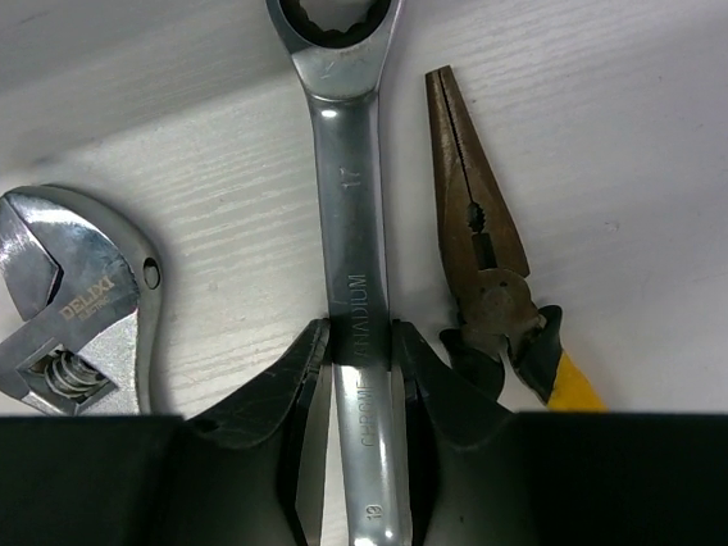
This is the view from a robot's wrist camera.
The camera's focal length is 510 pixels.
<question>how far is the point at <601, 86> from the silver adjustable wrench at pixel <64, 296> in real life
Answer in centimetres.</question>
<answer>15.2 cm</answer>
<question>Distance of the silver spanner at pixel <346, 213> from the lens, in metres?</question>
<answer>0.131 m</answer>
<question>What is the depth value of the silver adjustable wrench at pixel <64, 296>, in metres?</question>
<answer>0.138 m</answer>
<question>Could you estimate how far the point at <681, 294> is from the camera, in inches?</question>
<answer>5.5 in</answer>
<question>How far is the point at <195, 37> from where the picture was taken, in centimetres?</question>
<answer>12.4 cm</answer>
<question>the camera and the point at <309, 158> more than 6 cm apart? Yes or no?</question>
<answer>yes</answer>
